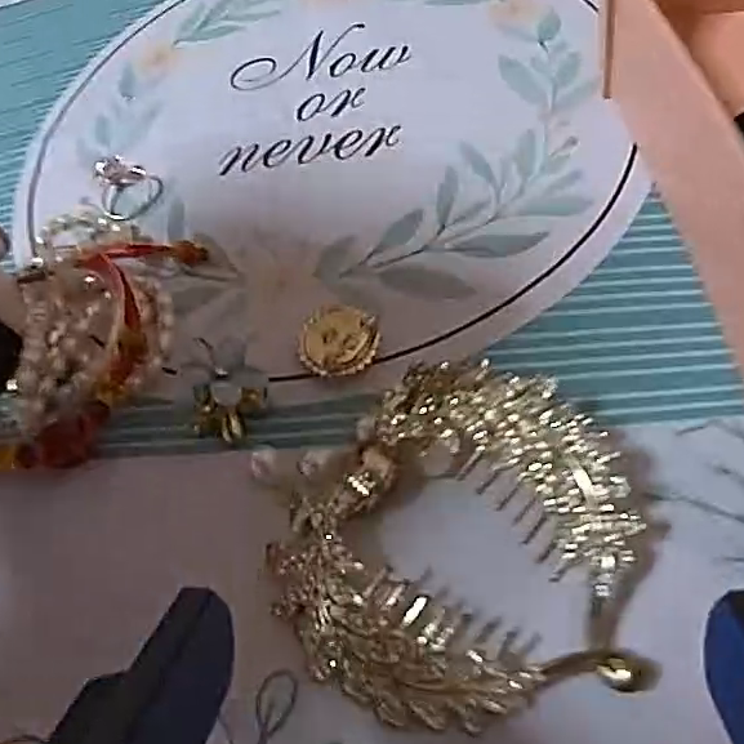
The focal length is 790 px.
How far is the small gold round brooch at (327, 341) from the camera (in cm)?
18.5
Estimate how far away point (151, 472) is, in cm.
17.0
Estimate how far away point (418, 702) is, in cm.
14.2
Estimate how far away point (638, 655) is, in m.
0.14
